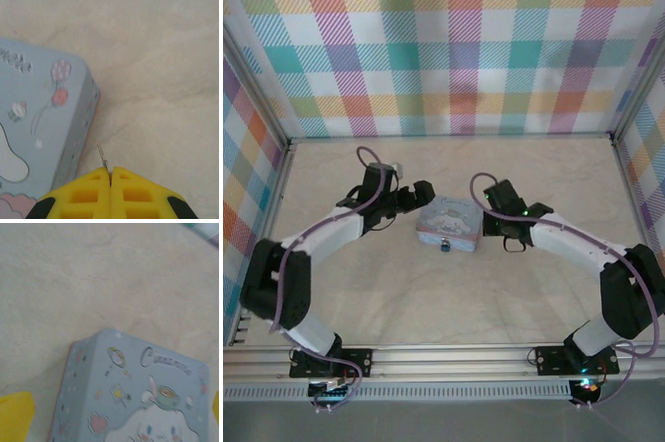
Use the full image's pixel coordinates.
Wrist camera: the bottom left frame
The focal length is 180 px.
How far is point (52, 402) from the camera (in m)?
0.191
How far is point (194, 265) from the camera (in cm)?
42.0
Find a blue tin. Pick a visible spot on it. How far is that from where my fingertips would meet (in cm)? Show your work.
Where the fingertips would meet: at (123, 401), depth ≈ 9.3 cm
Blue tin: at (133, 396), depth ≈ 16.3 cm
Forward = object depth − fingertip depth = 16.3 − 9.3 = 7.0 cm
Right of the fingertips ≈ 1.0 cm
Down from the fingertips ≈ 2.3 cm
Total distance = √(forward² + right² + down²) = √(7.0² + 1.0² + 2.3²) = 7.4 cm
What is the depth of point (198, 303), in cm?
40.2
